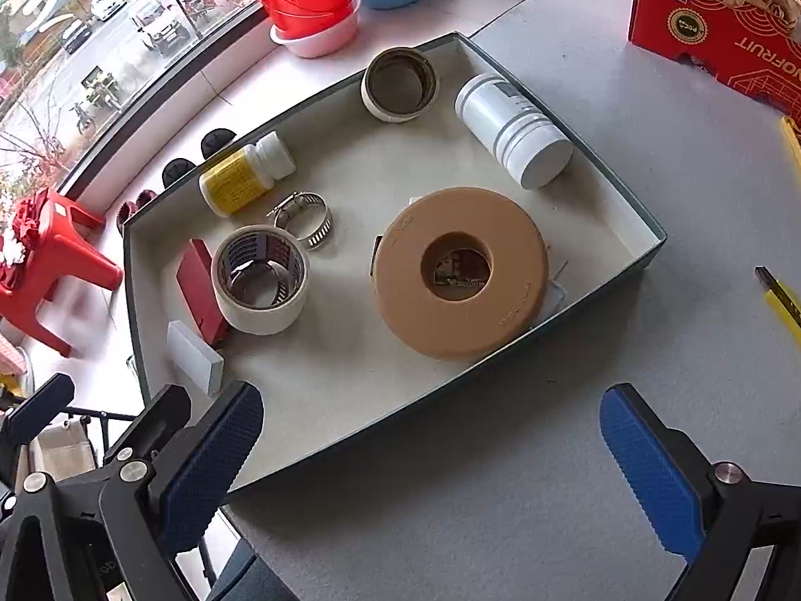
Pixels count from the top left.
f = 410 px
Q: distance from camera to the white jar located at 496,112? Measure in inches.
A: 8.4 inches.
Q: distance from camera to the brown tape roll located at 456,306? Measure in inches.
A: 7.1 inches.
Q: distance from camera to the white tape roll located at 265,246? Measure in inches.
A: 8.5 inches.
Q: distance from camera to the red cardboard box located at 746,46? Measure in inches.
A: 8.3 inches.
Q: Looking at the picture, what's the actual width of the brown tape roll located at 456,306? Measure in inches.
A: 3.3 inches.
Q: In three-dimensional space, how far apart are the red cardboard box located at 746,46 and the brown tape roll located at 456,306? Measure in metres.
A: 0.306 metres.
